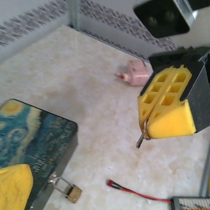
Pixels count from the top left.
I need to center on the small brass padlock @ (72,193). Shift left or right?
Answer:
left
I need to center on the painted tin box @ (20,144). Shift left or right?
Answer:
left
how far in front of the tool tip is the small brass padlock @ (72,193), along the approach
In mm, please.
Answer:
184
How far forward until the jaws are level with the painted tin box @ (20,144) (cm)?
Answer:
21.1
